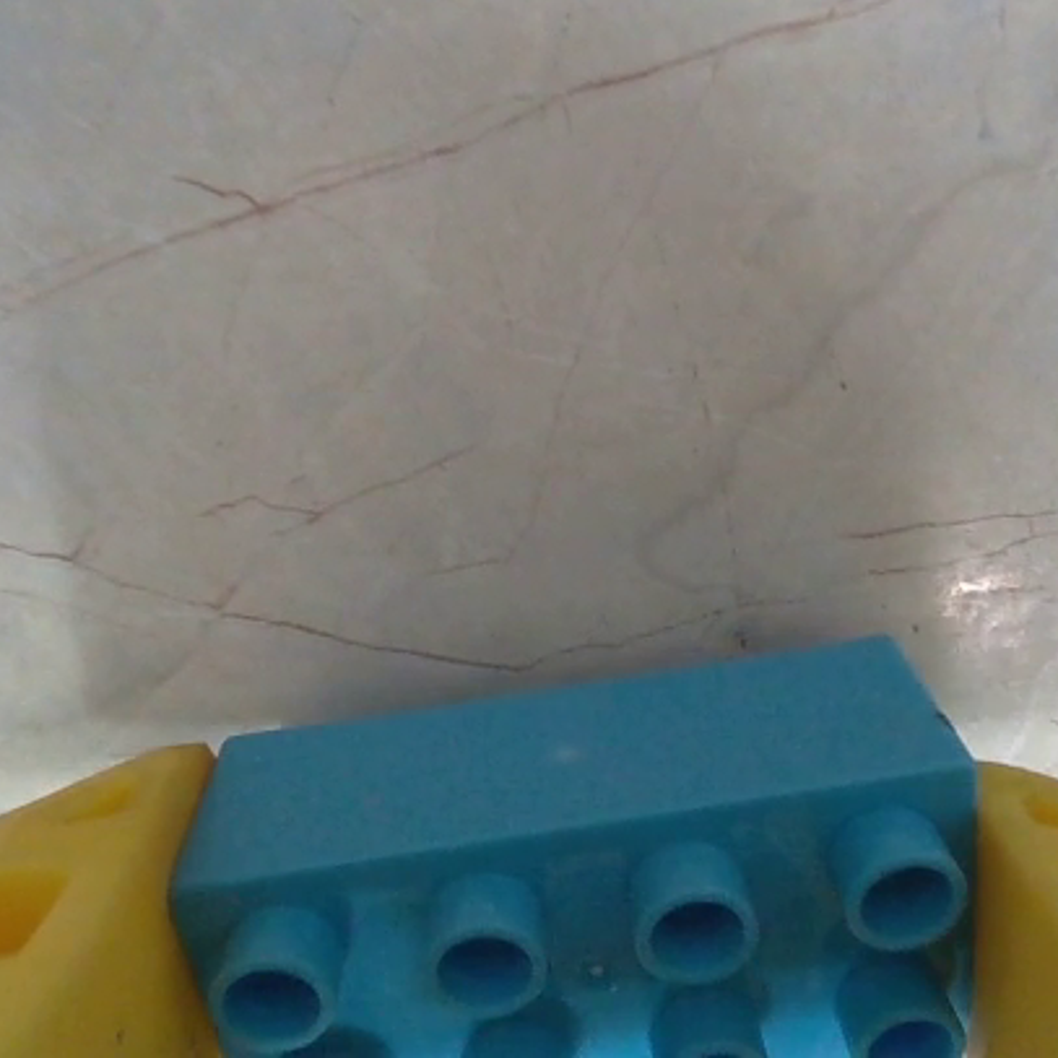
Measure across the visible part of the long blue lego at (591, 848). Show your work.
Real size ≈ 6.6 cm
Edge pixels: (185, 848), (973, 848)
Size in pixels = 973 - 185 = 788 px
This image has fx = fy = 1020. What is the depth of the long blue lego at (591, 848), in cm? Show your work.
Distance from the camera = focal length * real size / size in pixels = 1020 * 6.6 / 788 = 8.5 cm
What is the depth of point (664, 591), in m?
0.102
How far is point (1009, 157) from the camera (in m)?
0.091
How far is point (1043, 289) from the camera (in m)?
0.094
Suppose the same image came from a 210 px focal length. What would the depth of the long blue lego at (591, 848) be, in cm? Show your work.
Distance from the camera = focal length * real size / size in pixels = 210 * 6.6 / 788 = 1.8 cm
